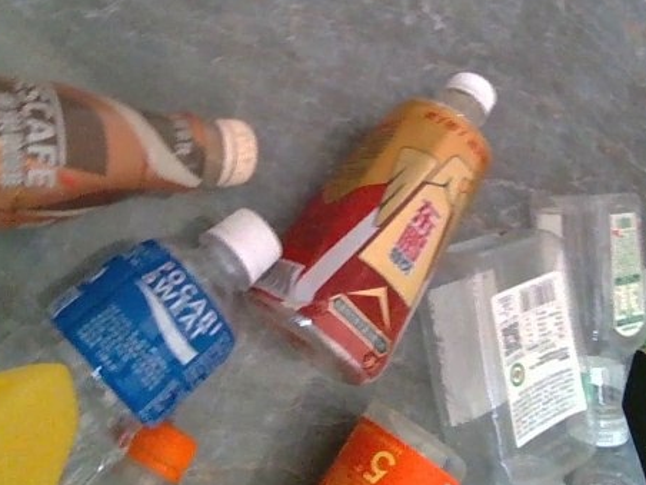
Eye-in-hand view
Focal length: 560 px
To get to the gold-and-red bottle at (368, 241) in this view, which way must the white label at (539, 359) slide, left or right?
Left
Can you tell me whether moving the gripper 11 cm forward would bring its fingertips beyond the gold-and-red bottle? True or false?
False
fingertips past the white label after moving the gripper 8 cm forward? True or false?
False
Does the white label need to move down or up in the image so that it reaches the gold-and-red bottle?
Up
